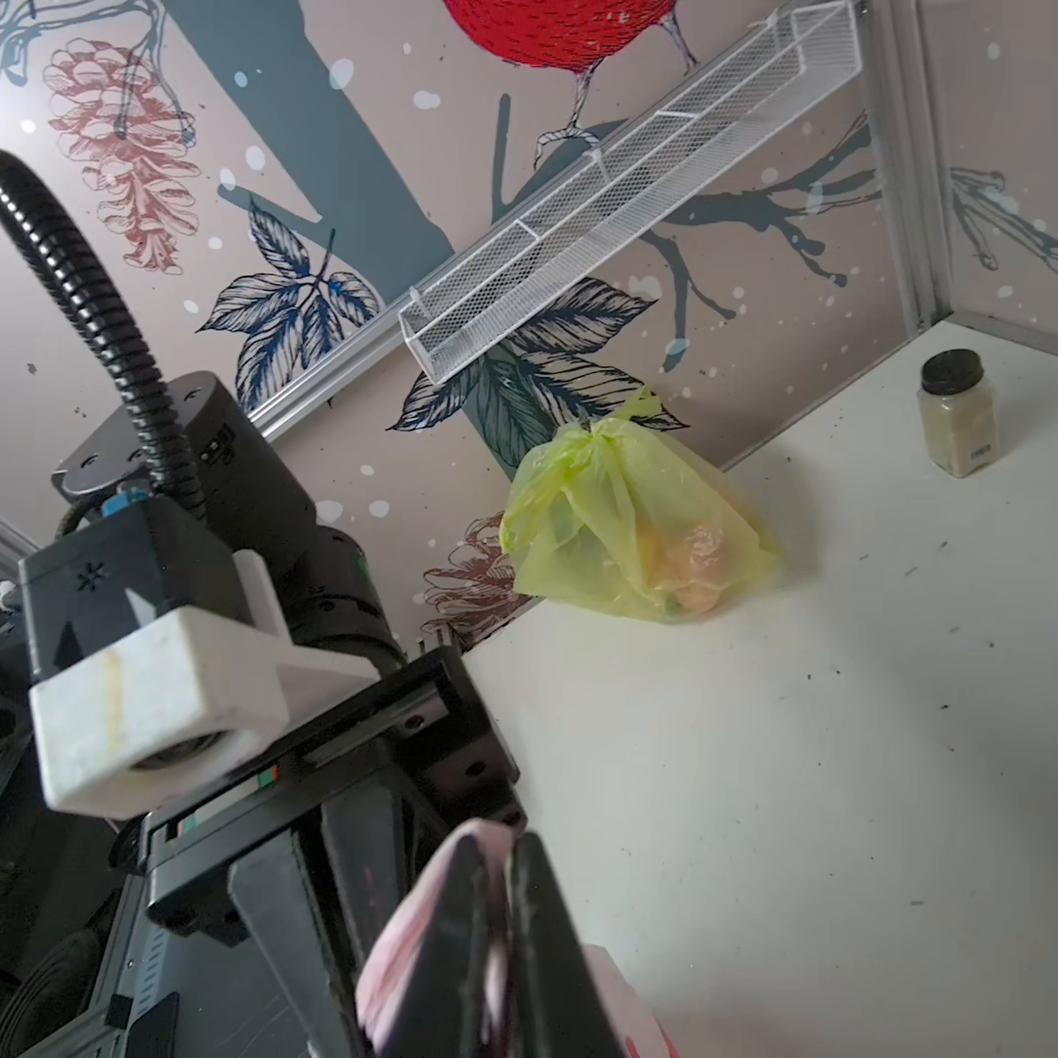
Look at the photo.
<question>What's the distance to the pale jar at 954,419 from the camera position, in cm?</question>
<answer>51.6 centimeters.</answer>
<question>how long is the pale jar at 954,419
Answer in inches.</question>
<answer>4.4 inches.</answer>
